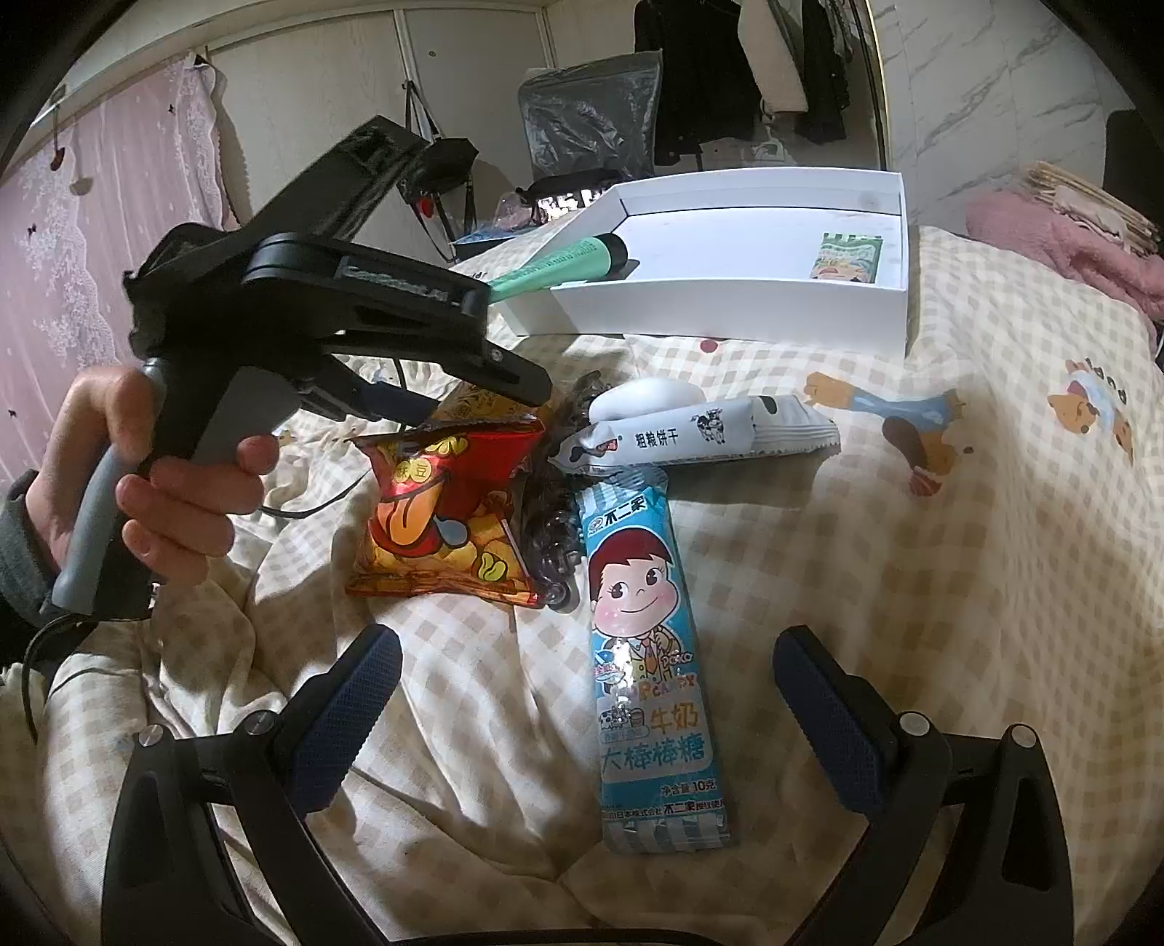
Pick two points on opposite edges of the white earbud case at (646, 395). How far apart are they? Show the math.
Real span ≈ 4.7 cm
Edge pixels: (589, 407), (696, 386)
Span in the image = √((696 - 589)² + (407 - 386)²) = 109 px
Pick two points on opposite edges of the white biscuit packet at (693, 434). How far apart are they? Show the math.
Real span ≈ 1.7 cm
Edge pixels: (691, 405), (696, 463)
Span in the image = √((696 - 691)² + (463 - 405)²) = 58 px
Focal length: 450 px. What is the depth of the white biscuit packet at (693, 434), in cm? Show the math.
Depth = focal length · real span / span in the image = 450 · 1.7 / 58 = 13.2 cm
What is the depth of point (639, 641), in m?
0.14
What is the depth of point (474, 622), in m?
0.16
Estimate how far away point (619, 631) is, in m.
0.14
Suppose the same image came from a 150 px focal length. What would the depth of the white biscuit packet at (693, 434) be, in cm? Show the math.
Depth = focal length · real span / span in the image = 150 · 1.7 / 58 = 4.4 cm
